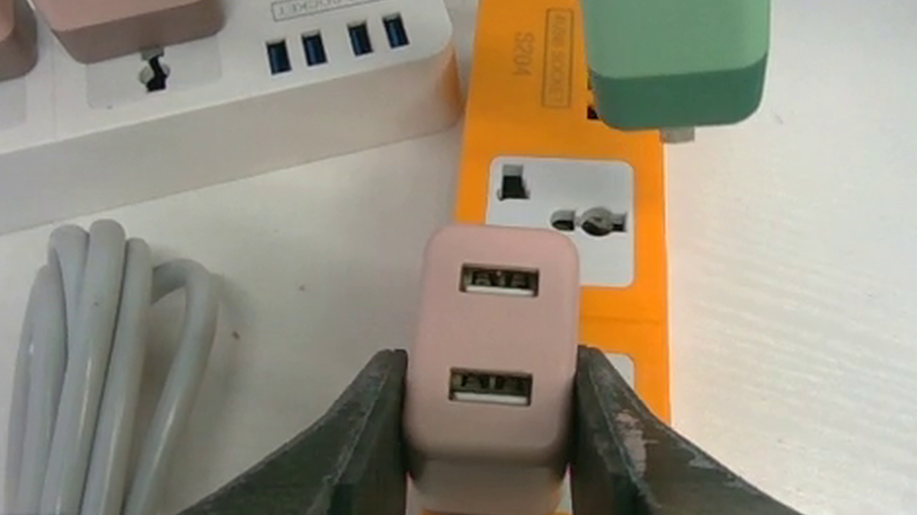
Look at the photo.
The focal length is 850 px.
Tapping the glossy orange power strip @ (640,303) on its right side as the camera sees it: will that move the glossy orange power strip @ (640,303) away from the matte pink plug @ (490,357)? No
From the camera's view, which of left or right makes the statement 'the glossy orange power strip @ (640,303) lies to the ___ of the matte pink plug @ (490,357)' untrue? Left
